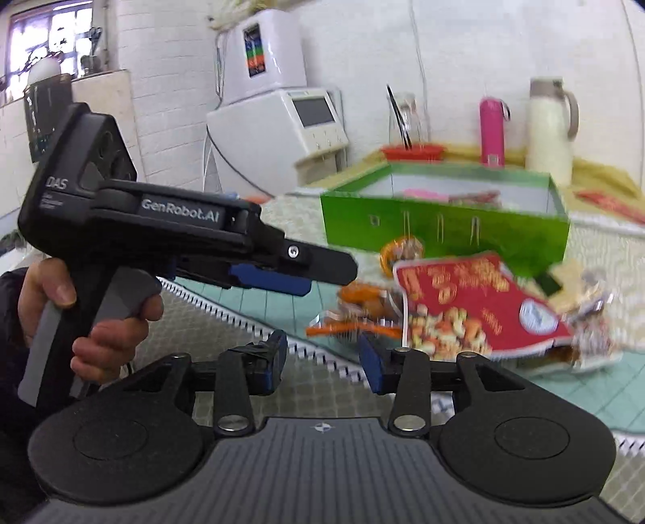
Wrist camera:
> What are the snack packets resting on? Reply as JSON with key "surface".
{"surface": "table with a patterned cloth"}
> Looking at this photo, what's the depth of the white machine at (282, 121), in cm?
78.5
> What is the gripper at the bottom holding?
Nothing, its jaws are empty
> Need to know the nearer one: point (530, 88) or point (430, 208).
point (430, 208)
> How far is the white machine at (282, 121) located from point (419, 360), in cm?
83.7
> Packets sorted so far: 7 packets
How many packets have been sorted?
7 packets
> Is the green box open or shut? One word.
Open
